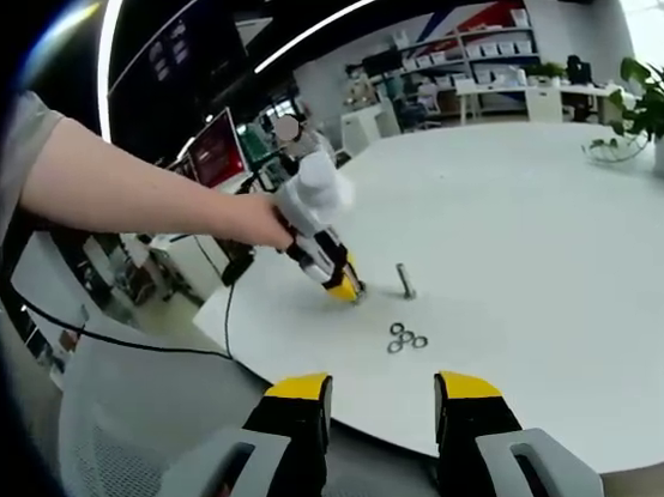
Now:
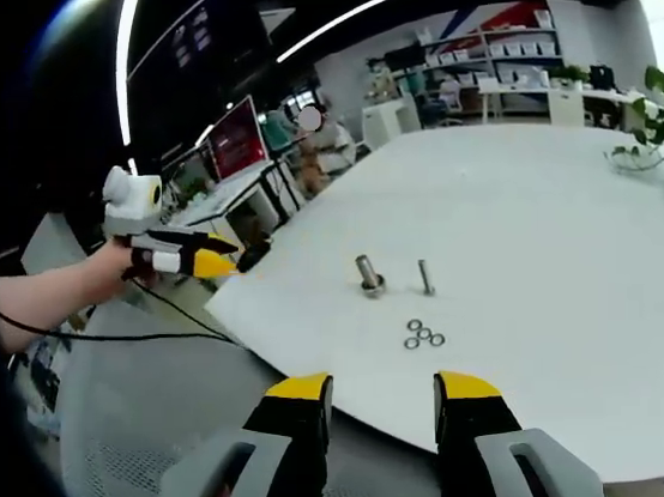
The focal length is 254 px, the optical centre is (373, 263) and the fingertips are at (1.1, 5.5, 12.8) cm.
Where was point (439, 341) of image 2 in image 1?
[421, 343]
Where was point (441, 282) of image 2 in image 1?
[422, 284]
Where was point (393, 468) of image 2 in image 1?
[389, 473]
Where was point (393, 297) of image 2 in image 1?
[374, 302]
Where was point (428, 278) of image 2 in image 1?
[408, 281]
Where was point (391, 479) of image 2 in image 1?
[387, 483]
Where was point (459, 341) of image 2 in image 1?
[441, 343]
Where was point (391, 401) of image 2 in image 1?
[381, 406]
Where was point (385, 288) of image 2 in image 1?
[366, 293]
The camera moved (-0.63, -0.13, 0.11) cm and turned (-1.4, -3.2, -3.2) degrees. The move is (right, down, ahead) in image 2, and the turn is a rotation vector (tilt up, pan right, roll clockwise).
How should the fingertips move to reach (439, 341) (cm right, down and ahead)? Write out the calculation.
Match in image 1: (421, 343)
Lens distortion: small
Corrected for the turn = (421, 343) rotated by (1.4, 3.2, 3.2) degrees = (431, 340)
Disparity in x = 431 - 439 = -8 px, too small to triangulate
Depth by eye: about 28.8 cm
Right of the camera: about 7.9 cm
Down from the camera: about 9.4 cm
From the fingertips = (right, down, depth) - fingertips = (7.9, 9.4, 28.8) - (1.1, 5.5, 12.8) = (6.8, 3.9, 16.0) cm
If I closed now, would that point be between the fingertips? no
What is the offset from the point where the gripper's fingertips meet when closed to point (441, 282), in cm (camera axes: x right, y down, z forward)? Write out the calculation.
Match in image 1: (422, 284)
Lens distortion: small
Corrected for the turn = (422, 284) rotated by (1.4, 3.2, 3.2) degrees = (436, 281)
Disparity in x = 436 - 441 = -5 px, too small to triangulate
Depth by eye: about 36.0 cm
Right of the camera: about 9.9 cm
Down from the camera: about 2.7 cm
From the fingertips = (right, down, depth) - fingertips = (9.9, 2.7, 36.0) - (1.1, 5.5, 12.8) = (8.8, -2.8, 23.2) cm
If I closed now, would that point be between the fingertips? no
